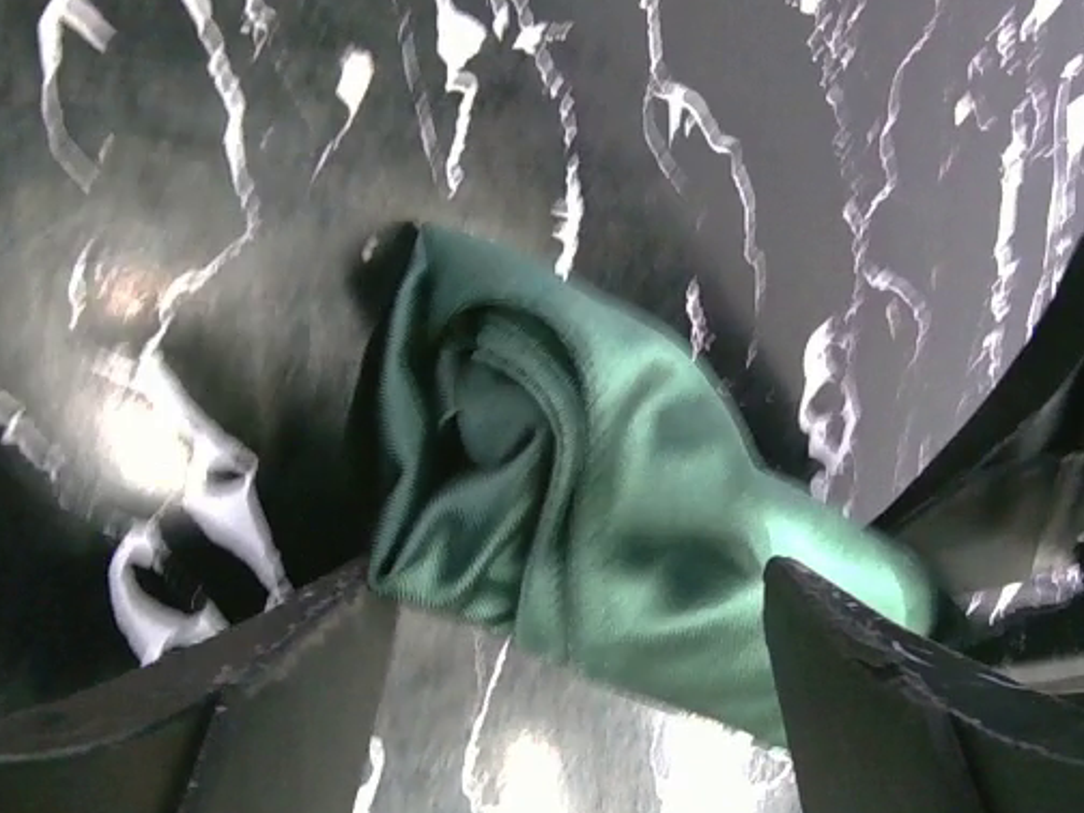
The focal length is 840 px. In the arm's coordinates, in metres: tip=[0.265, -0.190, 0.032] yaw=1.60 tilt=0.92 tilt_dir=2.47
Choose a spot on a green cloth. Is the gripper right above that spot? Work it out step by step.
Green cloth: at (581, 504)
Where the gripper would land: (577, 579)
Gap right in the image ≈ 0.000 m
Gap up in the image ≈ 0.014 m
Image right, in the arm's axes = (cos(yaw), sin(yaw)) = (cos(1.60), sin(1.60)) = (-0.029, 1.000)
Image up, in the arm's axes = (-sin(yaw), cos(yaw)) = (-1.000, -0.029)
Move = gap right × image right + gap up × image up = 0.000 × (-0.029, 1.000) + 0.014 × (-1.000, -0.029) = (-0.014, 0.000) m
Target = tip + move = (0.265, -0.190) + (-0.014, 0.000) = (0.251, -0.190) m
Distance to move = √((-0.014)² + 0.000²) = 0.014 m
Lined up (within 0.02 m)? 0.014 < 0.02, so yes
